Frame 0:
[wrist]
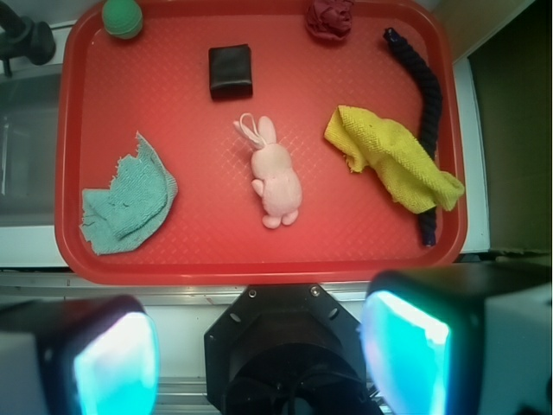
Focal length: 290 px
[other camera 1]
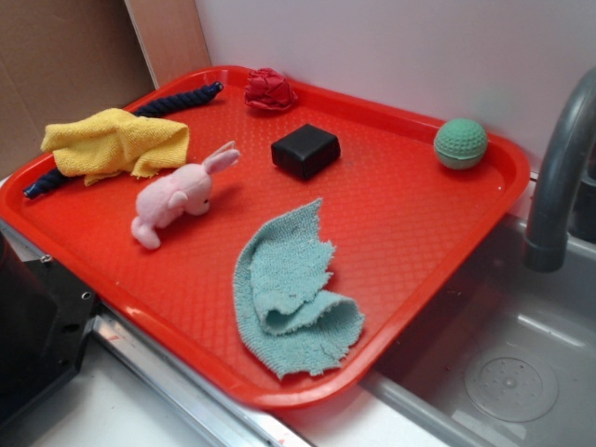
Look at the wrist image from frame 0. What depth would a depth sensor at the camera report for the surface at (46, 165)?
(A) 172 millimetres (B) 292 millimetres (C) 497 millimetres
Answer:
(B) 292 millimetres
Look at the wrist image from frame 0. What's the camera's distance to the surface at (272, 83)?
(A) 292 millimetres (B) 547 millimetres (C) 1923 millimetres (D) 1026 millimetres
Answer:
(A) 292 millimetres
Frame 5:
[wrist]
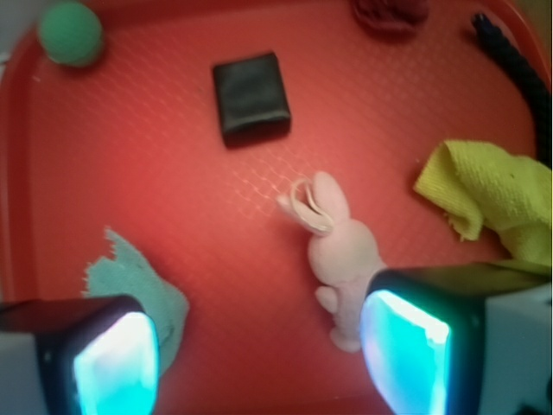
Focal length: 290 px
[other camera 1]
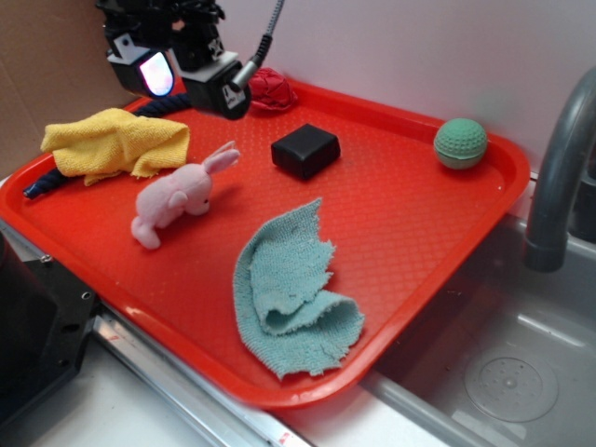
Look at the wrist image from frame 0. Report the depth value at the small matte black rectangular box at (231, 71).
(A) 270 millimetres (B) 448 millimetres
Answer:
(A) 270 millimetres
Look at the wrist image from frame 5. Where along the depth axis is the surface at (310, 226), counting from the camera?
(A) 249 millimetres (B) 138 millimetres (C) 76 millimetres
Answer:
(B) 138 millimetres
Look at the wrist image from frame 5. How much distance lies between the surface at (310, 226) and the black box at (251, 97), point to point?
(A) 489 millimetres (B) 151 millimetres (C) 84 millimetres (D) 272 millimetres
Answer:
(C) 84 millimetres
